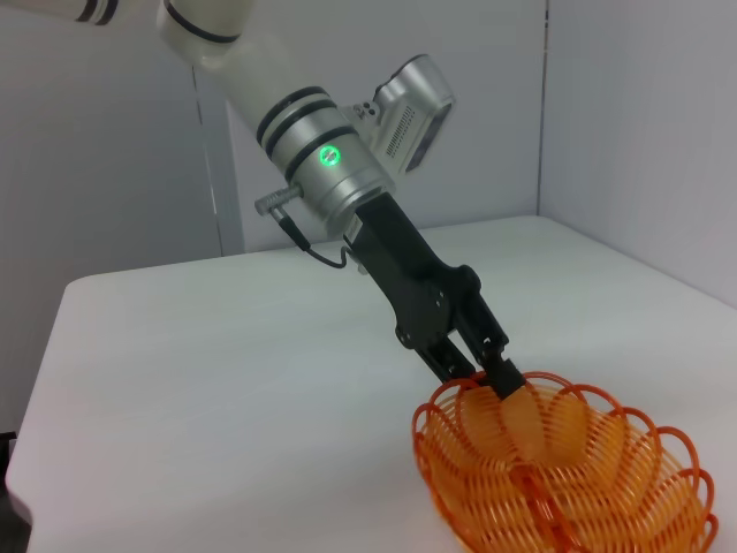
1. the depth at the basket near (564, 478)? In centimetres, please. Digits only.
39.0
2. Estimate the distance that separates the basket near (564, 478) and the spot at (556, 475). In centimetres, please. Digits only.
0.6
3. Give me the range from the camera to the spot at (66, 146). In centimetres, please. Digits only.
100.9
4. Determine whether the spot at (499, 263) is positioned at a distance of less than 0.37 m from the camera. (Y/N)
N.
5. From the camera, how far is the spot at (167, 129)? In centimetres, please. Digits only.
104.3
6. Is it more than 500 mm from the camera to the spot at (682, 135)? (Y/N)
Y.
